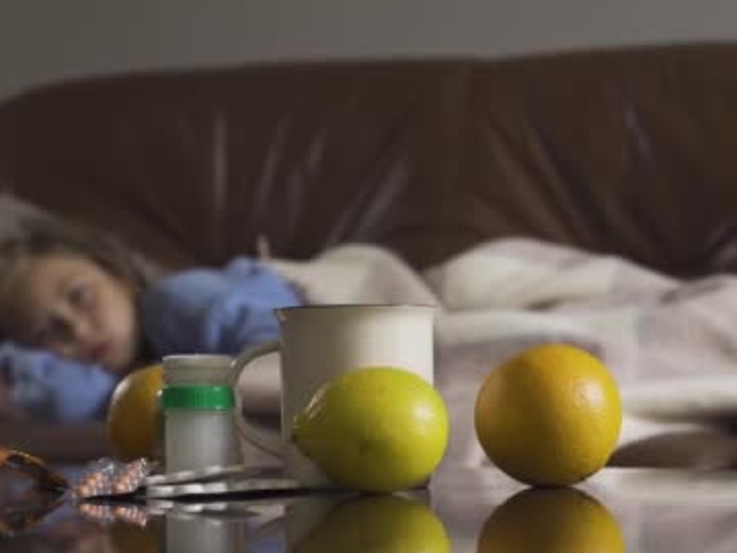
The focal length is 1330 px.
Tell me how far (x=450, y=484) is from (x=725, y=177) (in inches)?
51.7

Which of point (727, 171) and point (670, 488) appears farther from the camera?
point (727, 171)

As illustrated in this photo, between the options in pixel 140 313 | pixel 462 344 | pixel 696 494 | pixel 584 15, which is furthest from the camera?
pixel 584 15

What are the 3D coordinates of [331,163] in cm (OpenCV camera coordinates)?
(-6, -19, 225)

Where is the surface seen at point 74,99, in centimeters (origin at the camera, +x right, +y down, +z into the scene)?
(-54, -32, 243)

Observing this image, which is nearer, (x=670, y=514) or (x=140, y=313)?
(x=670, y=514)

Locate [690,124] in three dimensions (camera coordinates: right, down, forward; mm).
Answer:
(512, -241, 2117)

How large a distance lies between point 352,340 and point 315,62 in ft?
5.32

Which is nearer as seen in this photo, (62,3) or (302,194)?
(302,194)

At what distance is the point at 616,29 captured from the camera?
255 centimetres

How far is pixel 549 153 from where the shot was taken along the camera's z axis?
218 centimetres

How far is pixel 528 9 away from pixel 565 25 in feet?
0.26

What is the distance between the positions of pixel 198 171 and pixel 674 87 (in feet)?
2.67

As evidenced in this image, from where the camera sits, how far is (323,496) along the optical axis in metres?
0.78

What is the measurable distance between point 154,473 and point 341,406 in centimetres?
16

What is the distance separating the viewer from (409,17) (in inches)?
104

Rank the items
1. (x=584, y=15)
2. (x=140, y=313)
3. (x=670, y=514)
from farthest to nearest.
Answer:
(x=584, y=15) > (x=140, y=313) > (x=670, y=514)

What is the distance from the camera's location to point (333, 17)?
269cm

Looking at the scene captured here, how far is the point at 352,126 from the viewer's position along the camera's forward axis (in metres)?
2.27

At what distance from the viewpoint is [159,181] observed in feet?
7.61

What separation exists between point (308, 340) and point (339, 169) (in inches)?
56.8

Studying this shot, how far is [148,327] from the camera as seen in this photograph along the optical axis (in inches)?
80.5

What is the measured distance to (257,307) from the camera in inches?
76.9
